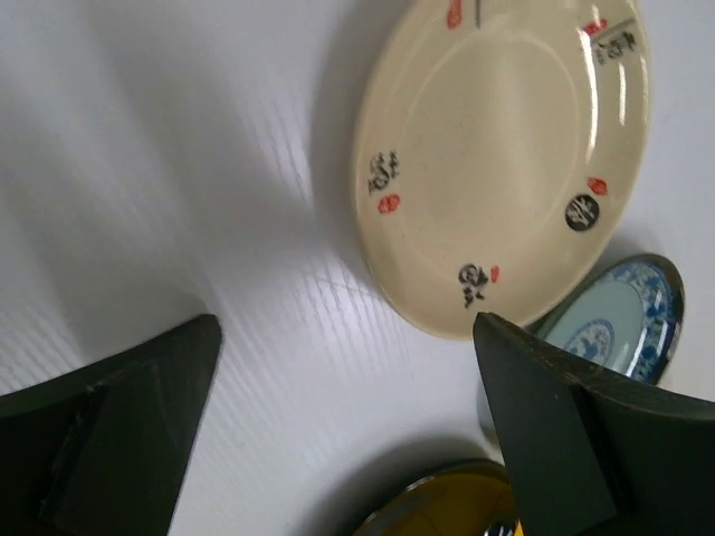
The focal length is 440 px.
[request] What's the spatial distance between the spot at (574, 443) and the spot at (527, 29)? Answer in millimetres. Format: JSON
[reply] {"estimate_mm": 158}
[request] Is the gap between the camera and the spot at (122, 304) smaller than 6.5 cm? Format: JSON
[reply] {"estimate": false}
